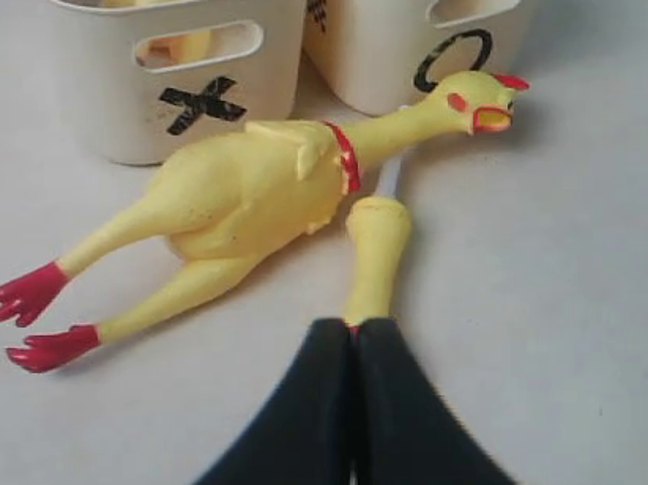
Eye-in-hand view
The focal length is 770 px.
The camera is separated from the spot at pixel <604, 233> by 0.534 m.
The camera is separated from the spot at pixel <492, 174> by 0.562 m.
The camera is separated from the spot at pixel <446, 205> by 0.541 m.
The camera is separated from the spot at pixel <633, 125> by 0.602 m.
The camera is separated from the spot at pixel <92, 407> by 0.440 m.
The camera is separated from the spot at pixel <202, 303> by 0.474 m.
